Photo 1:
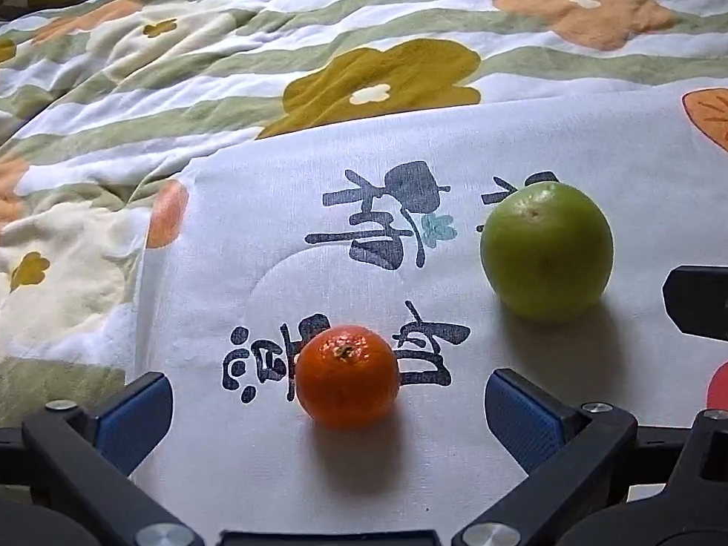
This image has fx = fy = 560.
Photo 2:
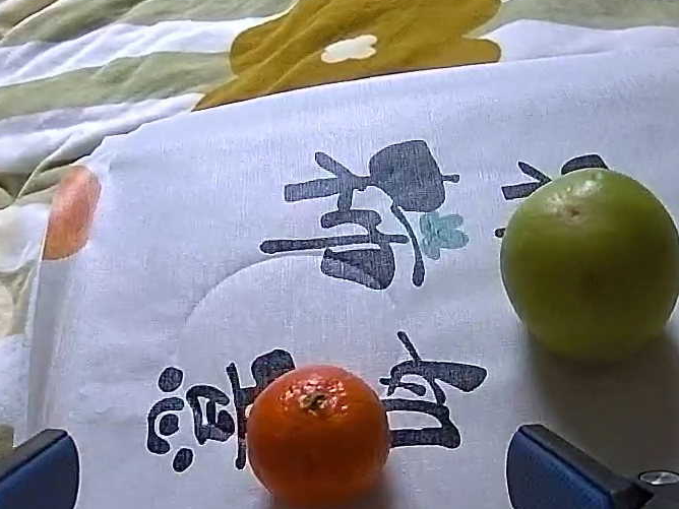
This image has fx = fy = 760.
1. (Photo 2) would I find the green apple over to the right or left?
right
